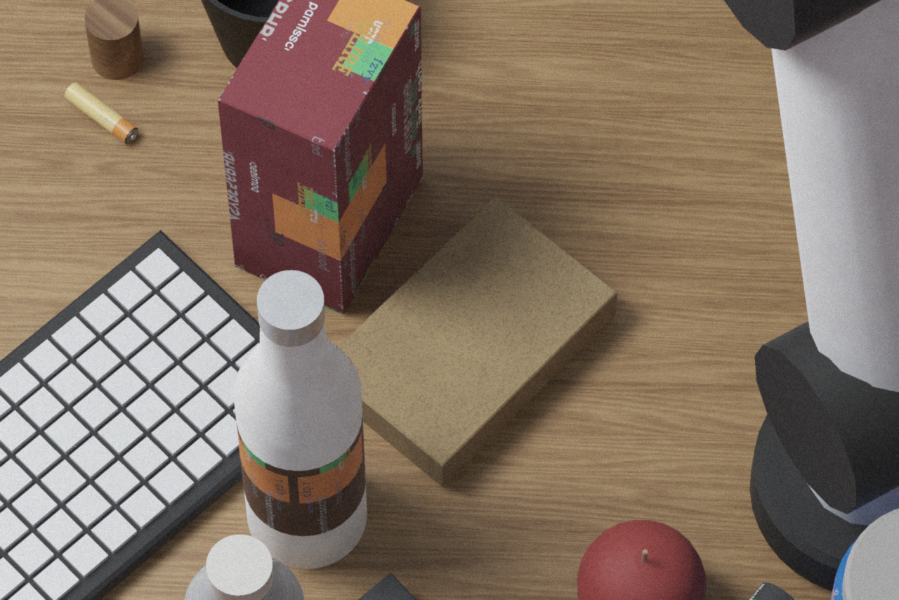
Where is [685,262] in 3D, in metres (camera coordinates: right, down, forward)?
(0.122, -0.019, 1.987)

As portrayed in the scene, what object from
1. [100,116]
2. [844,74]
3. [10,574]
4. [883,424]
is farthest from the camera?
[100,116]

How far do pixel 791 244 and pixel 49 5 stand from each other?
1.373 ft

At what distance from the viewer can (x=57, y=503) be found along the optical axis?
1.908 m

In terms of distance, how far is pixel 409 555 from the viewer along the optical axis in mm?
1910

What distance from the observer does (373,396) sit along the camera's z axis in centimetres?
192.2

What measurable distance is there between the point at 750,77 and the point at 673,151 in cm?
6.2

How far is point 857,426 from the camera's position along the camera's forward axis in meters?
1.765

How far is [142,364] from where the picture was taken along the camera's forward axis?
1940 millimetres

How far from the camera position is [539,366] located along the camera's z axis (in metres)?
1.930

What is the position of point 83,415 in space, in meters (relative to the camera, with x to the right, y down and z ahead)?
(-0.184, 0.058, 1.927)

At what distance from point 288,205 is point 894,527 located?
0.346 metres

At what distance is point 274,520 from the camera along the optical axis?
186.3 cm

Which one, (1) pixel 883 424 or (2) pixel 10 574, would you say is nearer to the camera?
(1) pixel 883 424

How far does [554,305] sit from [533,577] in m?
0.141

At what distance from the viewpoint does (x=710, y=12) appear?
205.7 cm

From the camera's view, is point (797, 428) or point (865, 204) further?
point (797, 428)
